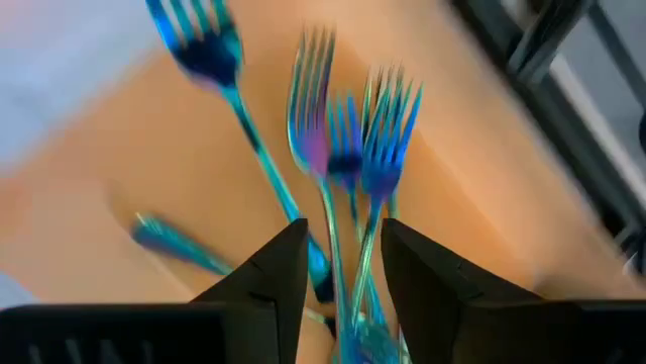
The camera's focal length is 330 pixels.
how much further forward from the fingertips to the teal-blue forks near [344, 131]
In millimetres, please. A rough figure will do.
88 mm
